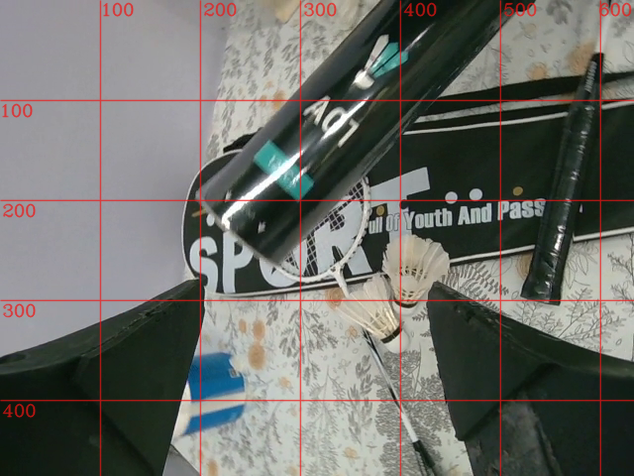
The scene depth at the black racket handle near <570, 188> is 30.8 cm.
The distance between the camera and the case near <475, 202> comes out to 37.9 cm.
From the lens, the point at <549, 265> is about 30.9 cm away.
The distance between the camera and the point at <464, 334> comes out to 11.1 cm.
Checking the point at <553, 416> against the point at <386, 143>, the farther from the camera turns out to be the point at <386, 143>.
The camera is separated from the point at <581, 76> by 33.9 cm.
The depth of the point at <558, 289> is 30.6 cm.
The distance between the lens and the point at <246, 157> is 21.9 cm.
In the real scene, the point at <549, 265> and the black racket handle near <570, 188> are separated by 6.4 cm, point to point.
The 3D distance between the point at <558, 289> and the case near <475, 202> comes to 11.2 cm.
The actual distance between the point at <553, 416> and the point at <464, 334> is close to 4.2 cm.
